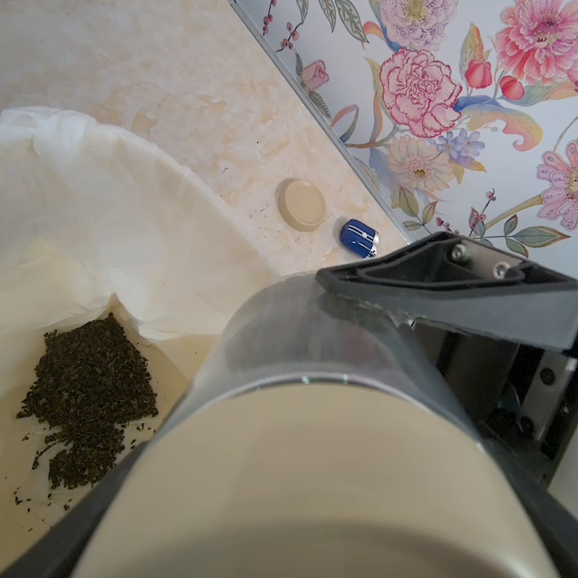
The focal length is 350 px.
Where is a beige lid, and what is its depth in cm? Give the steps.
Location: (302, 202)
Endpoints: (302, 180), (302, 231)
Size in pixels = 231 - 180 = 51 px
True size ~ 9.1 cm
Depth = focal length * true size / size in pixels = 350 * 9.1 / 51 = 62.5 cm
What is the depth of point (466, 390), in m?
0.151
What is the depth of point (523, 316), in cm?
10.6
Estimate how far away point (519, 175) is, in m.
0.590
